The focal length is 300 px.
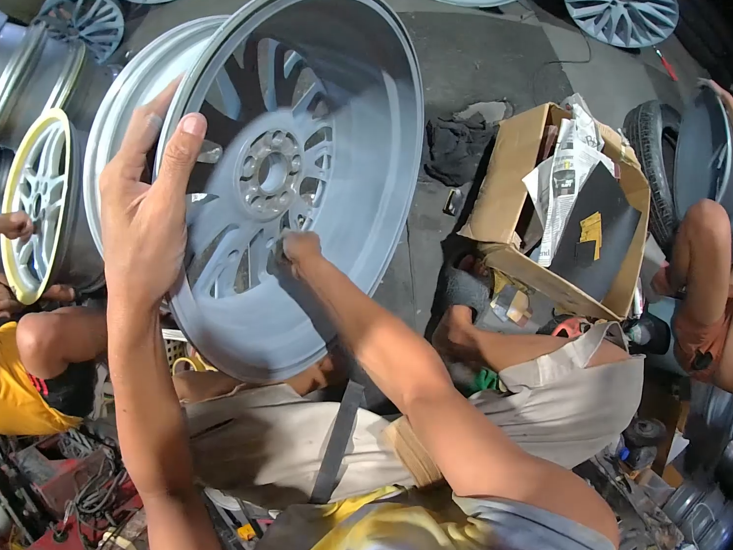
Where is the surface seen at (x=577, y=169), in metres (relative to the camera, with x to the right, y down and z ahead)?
(0.426, -0.215, 0.464)

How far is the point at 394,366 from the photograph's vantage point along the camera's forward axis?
0.35 metres

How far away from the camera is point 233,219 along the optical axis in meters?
0.41

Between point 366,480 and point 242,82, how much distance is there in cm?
56.5

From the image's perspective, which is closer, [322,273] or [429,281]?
[322,273]

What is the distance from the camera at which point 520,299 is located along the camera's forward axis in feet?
2.23

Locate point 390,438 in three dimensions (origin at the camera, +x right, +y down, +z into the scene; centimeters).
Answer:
(3.2, 18.8, 31.3)

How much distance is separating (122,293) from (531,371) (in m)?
0.46

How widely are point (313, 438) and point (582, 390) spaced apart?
0.34 metres

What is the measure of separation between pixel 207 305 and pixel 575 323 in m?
0.81

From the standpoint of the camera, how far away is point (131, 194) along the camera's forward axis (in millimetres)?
126

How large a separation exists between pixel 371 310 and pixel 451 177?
43.8 cm

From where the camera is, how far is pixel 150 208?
0.409ft

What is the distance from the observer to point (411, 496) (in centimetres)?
30.9

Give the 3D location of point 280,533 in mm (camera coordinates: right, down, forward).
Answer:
(-93, 302, 243)

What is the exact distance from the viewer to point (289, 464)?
1.035 ft

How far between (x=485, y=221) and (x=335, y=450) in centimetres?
48.4

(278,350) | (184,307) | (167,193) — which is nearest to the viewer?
(167,193)

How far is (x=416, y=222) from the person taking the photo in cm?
70.1

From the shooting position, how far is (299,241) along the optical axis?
456 millimetres

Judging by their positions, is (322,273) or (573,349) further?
(322,273)

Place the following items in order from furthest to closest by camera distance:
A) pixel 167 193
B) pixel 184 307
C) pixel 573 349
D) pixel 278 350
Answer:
pixel 278 350, pixel 573 349, pixel 184 307, pixel 167 193

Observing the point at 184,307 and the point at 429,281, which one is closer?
the point at 184,307
